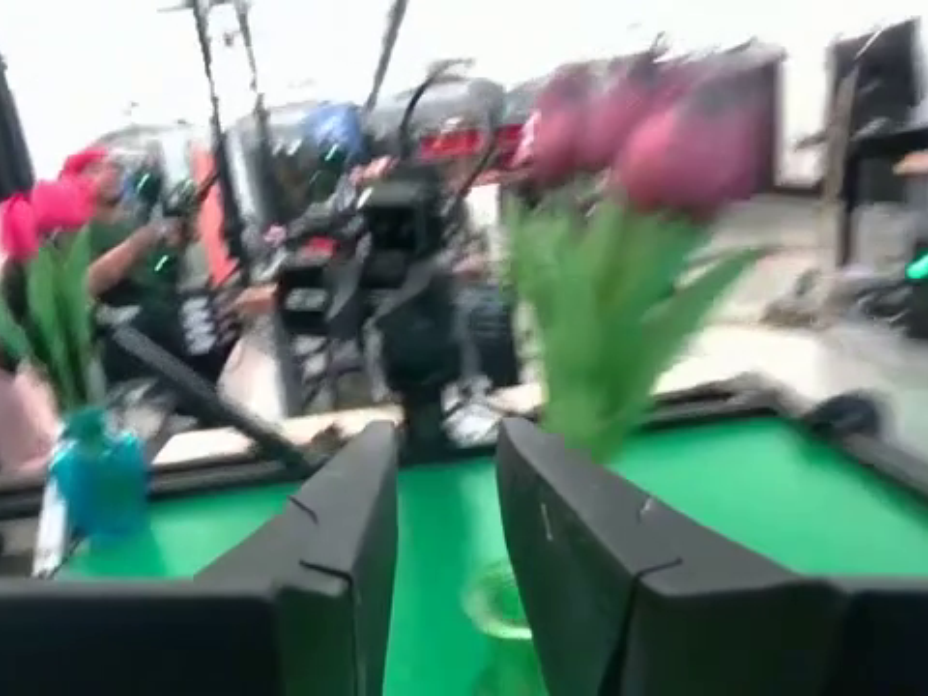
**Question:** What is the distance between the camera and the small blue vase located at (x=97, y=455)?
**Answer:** Its depth is about 0.601 m.

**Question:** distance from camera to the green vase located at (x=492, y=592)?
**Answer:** Approximately 0.263 m.

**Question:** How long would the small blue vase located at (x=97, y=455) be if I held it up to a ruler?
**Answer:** I'd put the small blue vase located at (x=97, y=455) at 0.130 m.

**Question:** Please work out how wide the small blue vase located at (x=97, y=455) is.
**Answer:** My estimate is 0.085 m.

